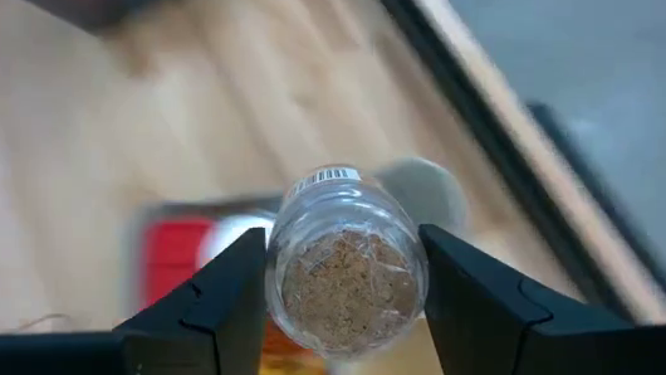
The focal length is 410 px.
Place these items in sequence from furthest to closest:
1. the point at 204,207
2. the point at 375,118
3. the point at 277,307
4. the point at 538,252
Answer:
1. the point at 375,118
2. the point at 538,252
3. the point at 204,207
4. the point at 277,307

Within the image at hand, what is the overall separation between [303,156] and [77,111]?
0.215m

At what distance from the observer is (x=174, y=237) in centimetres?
23.5

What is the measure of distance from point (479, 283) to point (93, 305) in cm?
34.6

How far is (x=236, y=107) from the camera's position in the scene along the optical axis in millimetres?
336

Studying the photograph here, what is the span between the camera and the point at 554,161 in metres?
0.286

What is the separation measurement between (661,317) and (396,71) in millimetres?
238

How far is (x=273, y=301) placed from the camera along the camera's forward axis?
87mm

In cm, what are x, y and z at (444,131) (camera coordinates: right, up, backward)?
(8.3, 4.2, -31.1)

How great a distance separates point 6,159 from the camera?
0.357 meters

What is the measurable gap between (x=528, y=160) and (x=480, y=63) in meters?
0.077

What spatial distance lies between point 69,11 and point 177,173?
6.38 inches

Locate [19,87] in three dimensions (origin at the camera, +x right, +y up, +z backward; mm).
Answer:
(-298, 95, -367)

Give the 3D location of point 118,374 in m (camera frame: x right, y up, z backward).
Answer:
(-0.019, -0.017, -0.036)

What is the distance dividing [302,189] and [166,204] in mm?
258

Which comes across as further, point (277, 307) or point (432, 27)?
point (432, 27)

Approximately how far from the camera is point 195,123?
0.338m

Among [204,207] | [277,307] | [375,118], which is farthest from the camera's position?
[375,118]

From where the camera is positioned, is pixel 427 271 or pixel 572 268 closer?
pixel 427 271

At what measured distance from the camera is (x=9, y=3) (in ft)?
1.258

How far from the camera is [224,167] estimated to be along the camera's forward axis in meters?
0.329

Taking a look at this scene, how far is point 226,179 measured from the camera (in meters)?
0.327

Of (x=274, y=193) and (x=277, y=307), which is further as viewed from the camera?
(x=274, y=193)
